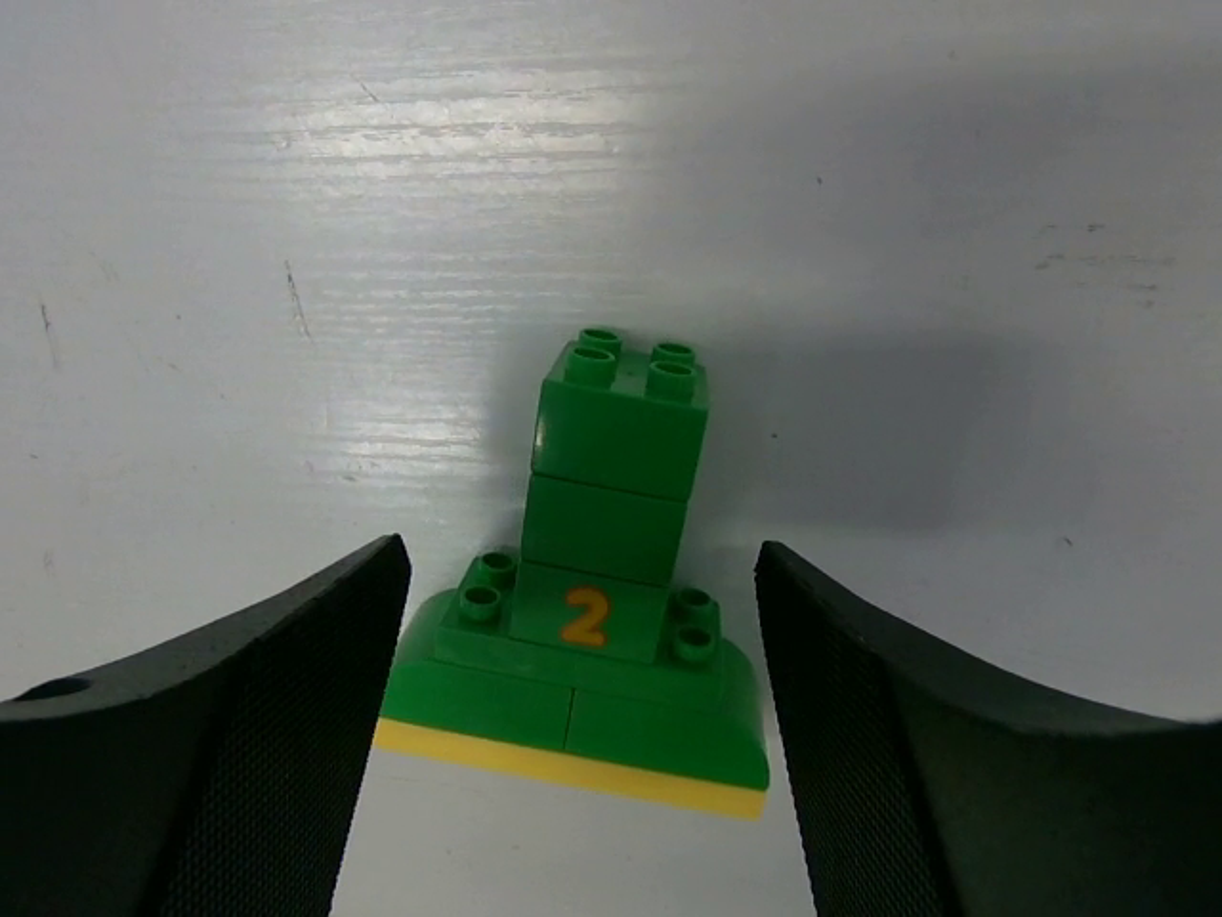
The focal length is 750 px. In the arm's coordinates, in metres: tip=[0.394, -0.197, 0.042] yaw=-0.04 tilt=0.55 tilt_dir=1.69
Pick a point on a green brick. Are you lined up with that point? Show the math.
Green brick: pixel (621, 421)
Where the gripper would land: (578, 552)
Gap right in the image ≈ 0.009 m
Gap up in the image ≈ 0.028 m
Image right, in the arm's axes = (cos(yaw), sin(yaw)) = (cos(-0.04), sin(-0.04)) = (0.999, -0.040)
Image up, in the arm's axes = (-sin(yaw), cos(yaw)) = (0.040, 0.999)
Move = gap right × image right + gap up × image up = 0.009 × (0.999, -0.040) + 0.028 × (0.040, 0.999) = (0.010, 0.028) m
Goal = tip + move = (0.394, -0.197) + (0.010, 0.028) = (0.404, -0.169) m
Length of the move = √(0.010² + 0.028²) = 0.030 m
Lined up (within 0.02 m)? 0.030 ≥ 0.02, so no
